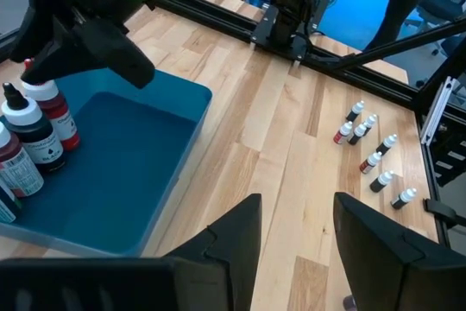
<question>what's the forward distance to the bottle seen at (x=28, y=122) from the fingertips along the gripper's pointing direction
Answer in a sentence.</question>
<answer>Along where the gripper points, the separation between its tips and the bottle seen at (x=28, y=122) is 168 mm.</answer>
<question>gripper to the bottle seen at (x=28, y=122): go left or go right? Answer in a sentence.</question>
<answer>To reach the bottle seen at (x=28, y=122), the hand has to go left.</answer>
